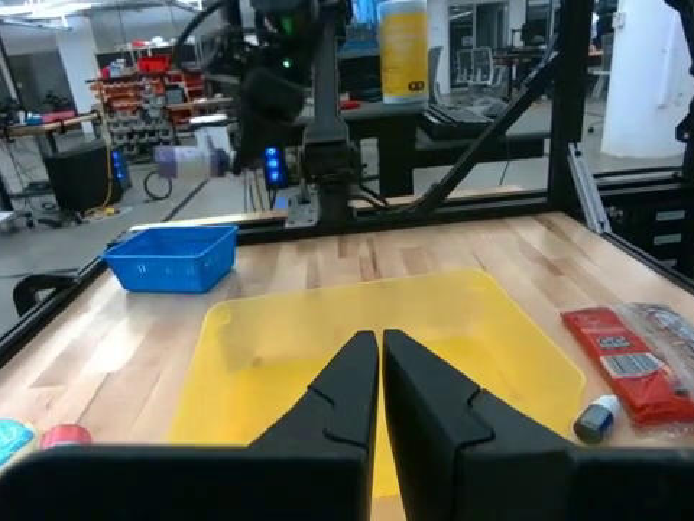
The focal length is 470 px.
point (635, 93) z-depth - 3537 millimeters
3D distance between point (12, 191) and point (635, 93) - 5069 millimeters
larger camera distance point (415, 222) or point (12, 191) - point (12, 191)
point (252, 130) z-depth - 515 millimeters
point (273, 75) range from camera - 471 millimeters
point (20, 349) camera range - 503 millimeters
